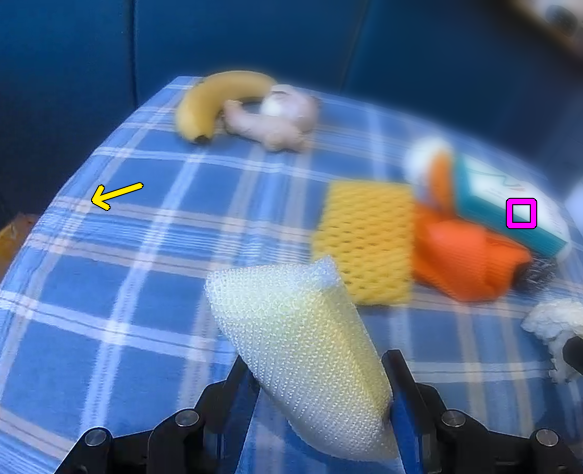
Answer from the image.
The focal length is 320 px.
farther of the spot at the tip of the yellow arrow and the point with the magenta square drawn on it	the spot at the tip of the yellow arrow
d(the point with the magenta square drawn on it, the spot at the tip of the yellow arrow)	11 inches
